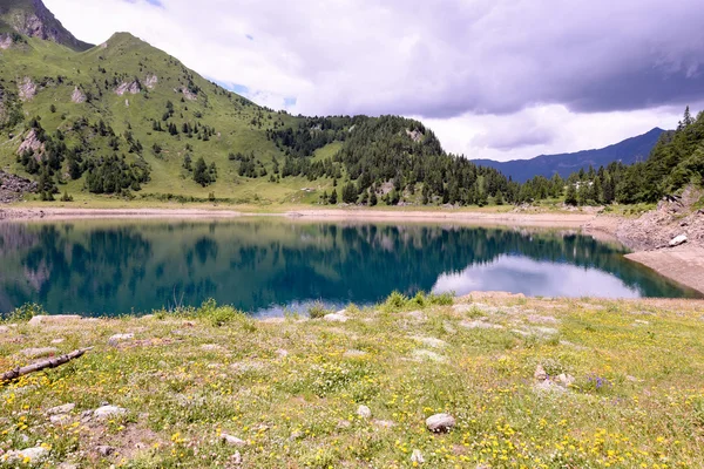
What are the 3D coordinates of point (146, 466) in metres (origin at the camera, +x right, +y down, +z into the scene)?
(-3.89, 4.38, 6.91)

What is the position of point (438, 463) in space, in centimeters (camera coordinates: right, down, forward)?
(174, 463, 739)

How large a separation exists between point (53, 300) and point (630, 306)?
54.3 metres

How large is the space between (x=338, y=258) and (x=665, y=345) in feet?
209

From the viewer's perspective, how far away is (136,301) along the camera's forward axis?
39875 mm

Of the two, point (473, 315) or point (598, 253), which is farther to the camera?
point (598, 253)

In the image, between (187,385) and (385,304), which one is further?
(385,304)

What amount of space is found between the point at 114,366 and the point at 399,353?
409 inches

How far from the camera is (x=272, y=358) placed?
1417cm

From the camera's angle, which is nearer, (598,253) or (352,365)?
(352,365)

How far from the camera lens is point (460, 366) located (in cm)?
1338

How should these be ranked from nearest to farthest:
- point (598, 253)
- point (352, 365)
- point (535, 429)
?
point (535, 429) < point (352, 365) < point (598, 253)

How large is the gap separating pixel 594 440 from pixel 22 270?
71.5m

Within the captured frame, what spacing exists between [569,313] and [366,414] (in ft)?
71.5

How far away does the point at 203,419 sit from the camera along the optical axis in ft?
29.7

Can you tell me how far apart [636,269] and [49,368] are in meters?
69.7

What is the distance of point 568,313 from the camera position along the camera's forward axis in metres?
25.5

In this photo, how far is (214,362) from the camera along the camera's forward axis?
13.3 meters

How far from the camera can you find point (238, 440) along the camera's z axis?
7918mm

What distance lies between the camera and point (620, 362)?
47.2 feet

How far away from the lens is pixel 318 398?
10.8 meters

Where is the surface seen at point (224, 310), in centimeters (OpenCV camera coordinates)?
(-742, 441, 2133)

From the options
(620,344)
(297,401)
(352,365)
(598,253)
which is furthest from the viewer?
(598,253)
